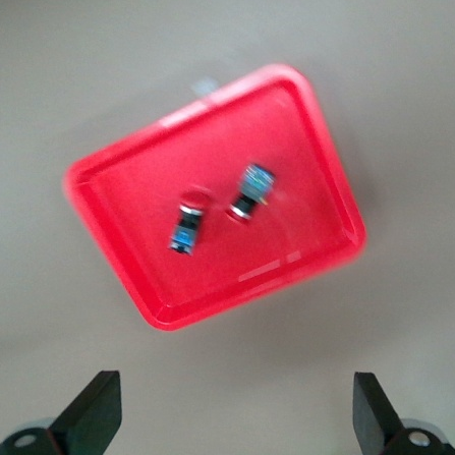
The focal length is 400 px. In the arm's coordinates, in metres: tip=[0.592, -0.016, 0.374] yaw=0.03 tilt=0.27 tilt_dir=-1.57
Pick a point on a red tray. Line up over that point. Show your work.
Red tray: at (264, 119)
Going straight down, the gripper lands at: (256, 182)
Gap right in the picture: about 0.011 m
Gap up in the picture: about 0.074 m
Picture right, in the arm's axes = (cos(yaw), sin(yaw)) = (cos(0.03), sin(0.03)) = (1.000, 0.030)
Picture up, in the arm's axes = (-sin(yaw), cos(yaw)) = (-0.030, 1.000)
Move = gap right * picture right + gap up * picture up = 0.011 * (1.000, 0.030) + 0.074 * (-0.030, 1.000) = (0.009, 0.074) m
New position = tip + move = (0.592, -0.016) + (0.009, 0.074) = (0.601, 0.058) m
Length of the move = sqrt(0.009^2 + 0.074^2) = 0.075 m
Lined up before the move (within 0.02 m)? 0.075 >= 0.02, so no
